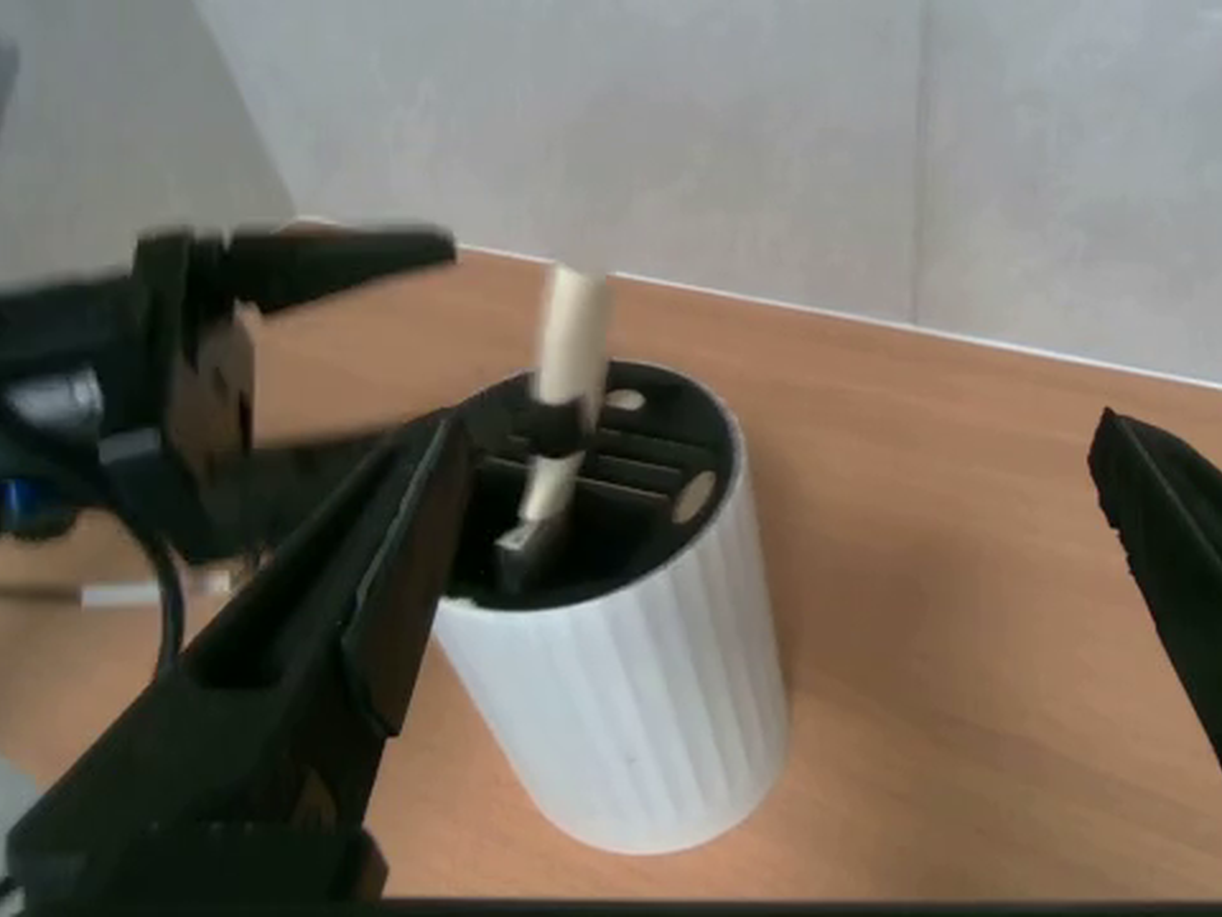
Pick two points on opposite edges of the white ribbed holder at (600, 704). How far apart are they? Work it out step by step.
Real size: about 12.7 cm
Edges: (510, 759), (768, 605)
Size in the image = sqrt((768 - 510)^2 + (759 - 605)^2) = 300 px
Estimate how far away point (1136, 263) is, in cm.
59.0
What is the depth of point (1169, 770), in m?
0.432
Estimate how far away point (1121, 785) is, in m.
0.429
